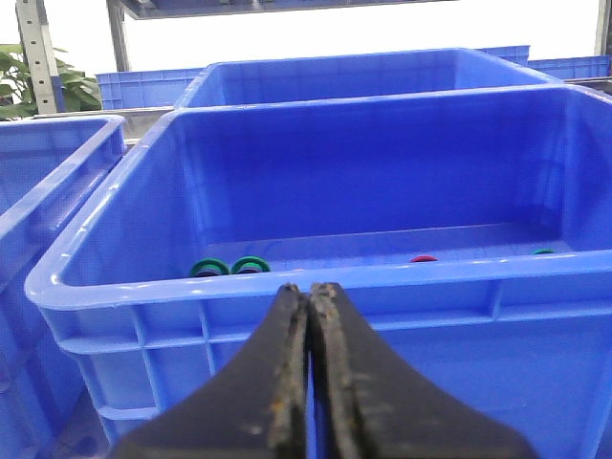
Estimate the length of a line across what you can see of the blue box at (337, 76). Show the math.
True span: about 42.6 cm
Endpoints: (188, 86), (520, 66)
Apparent span = sqrt((520 - 188)^2 + (86 - 66)^2) = 333 px
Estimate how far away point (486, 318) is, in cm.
22.0
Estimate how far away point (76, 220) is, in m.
0.270
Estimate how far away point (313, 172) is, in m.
0.514
